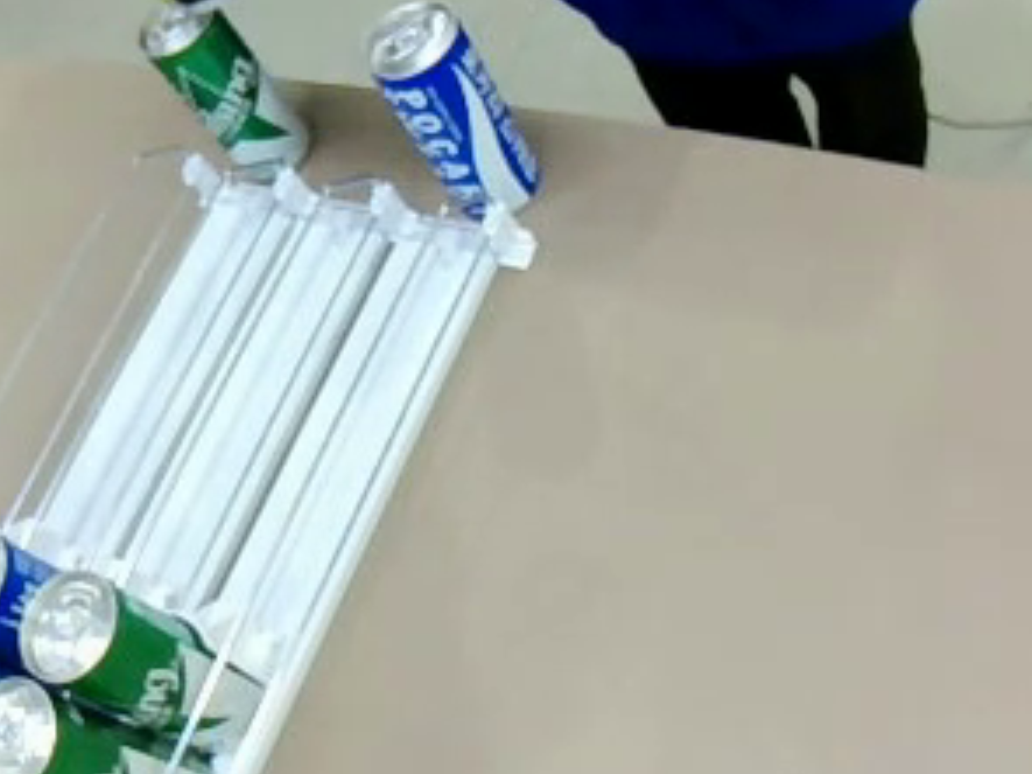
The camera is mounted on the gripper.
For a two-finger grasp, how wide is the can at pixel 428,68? Side to side, the width of the can at pixel 428,68 is about 0.052 m.
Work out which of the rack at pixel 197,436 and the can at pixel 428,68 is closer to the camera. Between the rack at pixel 197,436 and the can at pixel 428,68, the lens is nearest to the can.
